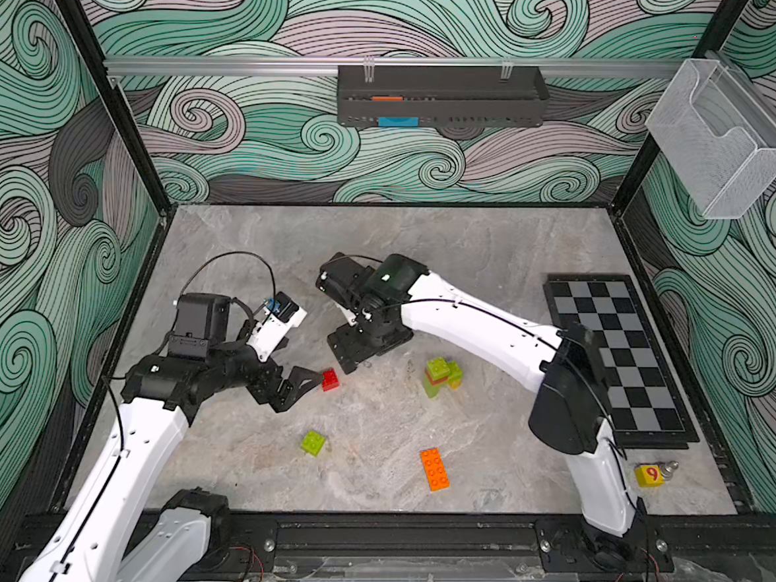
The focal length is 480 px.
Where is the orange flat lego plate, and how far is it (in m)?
(432, 461), 0.829 m
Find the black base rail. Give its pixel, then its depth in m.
(251, 539), 0.755 m
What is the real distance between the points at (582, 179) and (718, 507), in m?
0.75
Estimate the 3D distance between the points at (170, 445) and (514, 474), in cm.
58.6
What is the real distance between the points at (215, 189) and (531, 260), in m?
0.81
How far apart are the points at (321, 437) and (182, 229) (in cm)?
63.3
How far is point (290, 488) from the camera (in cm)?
80.8
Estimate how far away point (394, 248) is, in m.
1.15
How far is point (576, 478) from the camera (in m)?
0.61
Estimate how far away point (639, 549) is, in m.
0.65
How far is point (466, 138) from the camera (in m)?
1.13
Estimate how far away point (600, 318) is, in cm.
97.5
